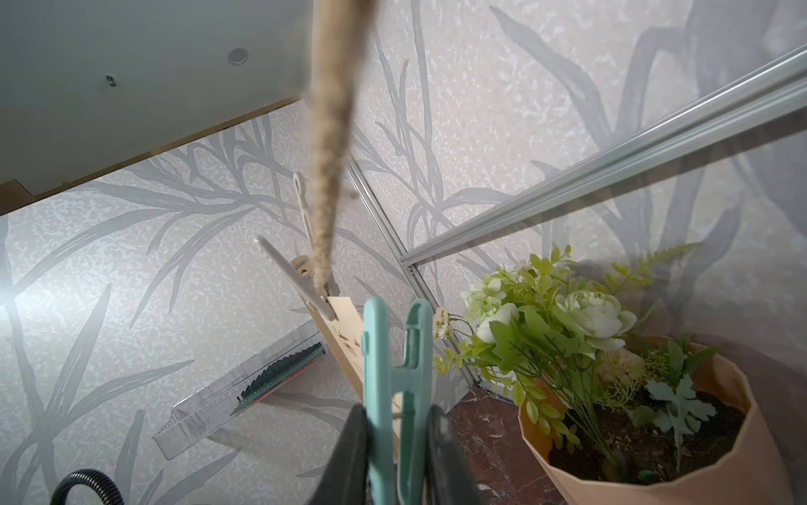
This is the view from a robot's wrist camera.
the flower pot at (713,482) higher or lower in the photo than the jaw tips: lower
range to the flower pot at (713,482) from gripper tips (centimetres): 27
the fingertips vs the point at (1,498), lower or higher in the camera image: higher
